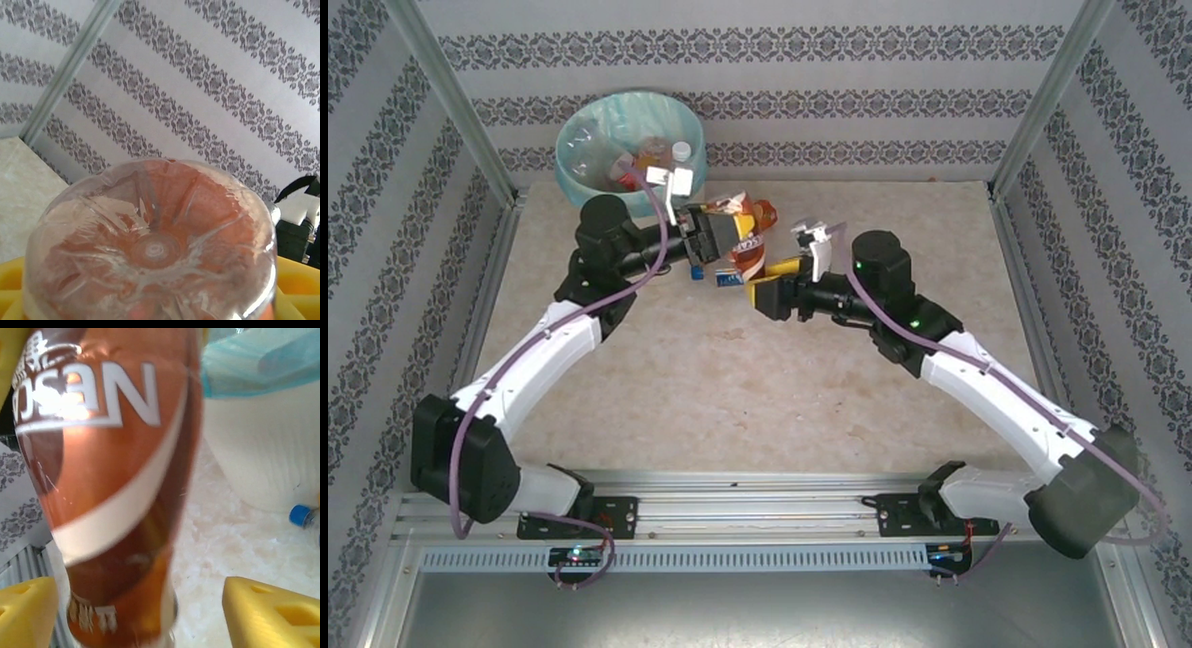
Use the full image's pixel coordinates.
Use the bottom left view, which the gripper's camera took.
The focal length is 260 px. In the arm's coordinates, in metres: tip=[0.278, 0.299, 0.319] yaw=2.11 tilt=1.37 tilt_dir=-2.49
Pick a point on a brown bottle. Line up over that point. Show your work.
Brown bottle: at (112, 481)
Going straight down, the gripper lands at: (141, 589)
Offset right in the picture ≈ 0.018 m (measured in the arm's xy plane; from this camera angle, the point appears left of the landing spot)
Offset up in the picture ≈ -0.003 m
Picture right, in the arm's axes = (cos(yaw), sin(yaw)) = (cos(2.11), sin(2.11)) = (-0.513, 0.858)
Picture up, in the arm's axes = (-sin(yaw), cos(yaw)) = (-0.858, -0.513)
Move = offset right · picture right + offset up · picture up = 0.018 · (-0.513, 0.858) + (-0.003) · (-0.858, -0.513) = (-0.007, 0.017) m
Goal = tip + move = (0.278, 0.299) + (-0.007, 0.017) = (0.271, 0.316) m
Length of the move = √((-0.007)² + 0.017²) = 0.018 m
Lined up to begin with (within 0.02 m)? 0.018 < 0.02, so yes
